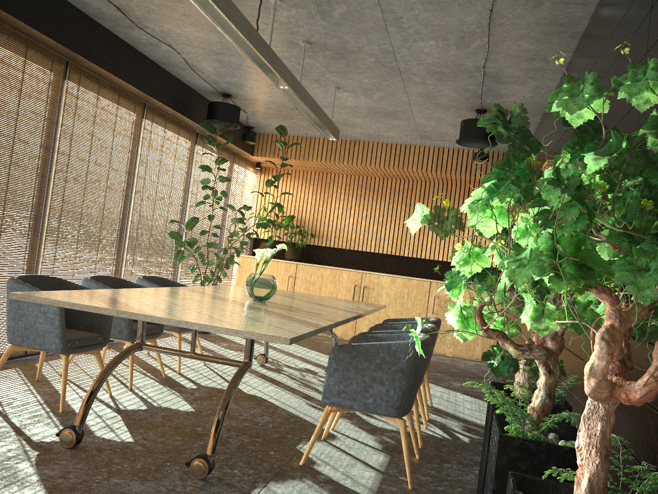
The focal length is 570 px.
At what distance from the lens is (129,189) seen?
7149 mm

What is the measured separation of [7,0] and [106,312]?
3125 millimetres

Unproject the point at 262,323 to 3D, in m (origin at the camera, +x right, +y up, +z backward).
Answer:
(-0.41, -0.48, -3.55)

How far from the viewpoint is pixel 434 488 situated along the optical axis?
368 cm

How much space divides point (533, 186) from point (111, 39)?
584cm

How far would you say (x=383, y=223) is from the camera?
1082cm

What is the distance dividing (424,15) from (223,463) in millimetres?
3783

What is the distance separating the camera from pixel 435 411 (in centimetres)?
574

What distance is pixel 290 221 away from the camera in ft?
35.8

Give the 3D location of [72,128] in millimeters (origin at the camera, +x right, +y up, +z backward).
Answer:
(-2709, 1248, -6030)

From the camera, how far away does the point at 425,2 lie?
452 cm

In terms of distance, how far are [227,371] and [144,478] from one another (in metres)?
3.10

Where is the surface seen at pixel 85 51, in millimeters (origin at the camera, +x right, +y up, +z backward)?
(-2443, 1966, -5724)

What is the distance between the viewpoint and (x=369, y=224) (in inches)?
436

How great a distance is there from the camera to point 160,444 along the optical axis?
3845mm

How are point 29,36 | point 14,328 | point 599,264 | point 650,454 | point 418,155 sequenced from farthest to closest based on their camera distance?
point 418,155 → point 29,36 → point 14,328 → point 650,454 → point 599,264

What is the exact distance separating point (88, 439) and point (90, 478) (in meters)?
0.65

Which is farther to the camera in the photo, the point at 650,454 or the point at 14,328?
the point at 14,328

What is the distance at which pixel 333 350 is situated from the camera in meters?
3.74

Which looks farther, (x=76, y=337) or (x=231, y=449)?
(x=76, y=337)

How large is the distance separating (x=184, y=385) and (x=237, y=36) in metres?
3.25

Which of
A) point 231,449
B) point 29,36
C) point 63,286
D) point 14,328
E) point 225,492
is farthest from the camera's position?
point 29,36

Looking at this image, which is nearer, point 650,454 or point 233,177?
point 650,454
